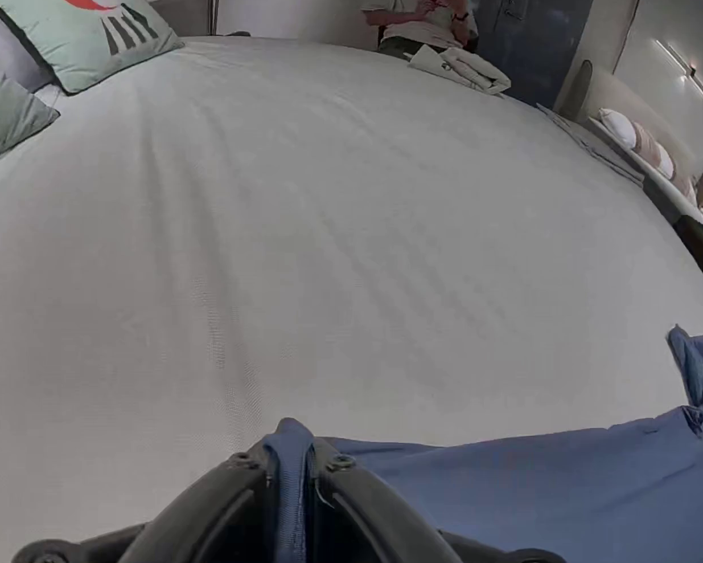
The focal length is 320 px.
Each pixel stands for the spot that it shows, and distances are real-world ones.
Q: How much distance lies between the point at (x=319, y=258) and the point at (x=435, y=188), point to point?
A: 16.1 cm
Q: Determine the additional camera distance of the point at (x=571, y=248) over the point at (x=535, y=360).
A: 11.4 cm
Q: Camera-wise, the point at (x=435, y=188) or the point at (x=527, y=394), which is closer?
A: The point at (x=527, y=394)
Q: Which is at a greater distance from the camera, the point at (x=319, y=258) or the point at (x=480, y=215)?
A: The point at (x=480, y=215)
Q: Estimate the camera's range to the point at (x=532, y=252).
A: 27.9 cm
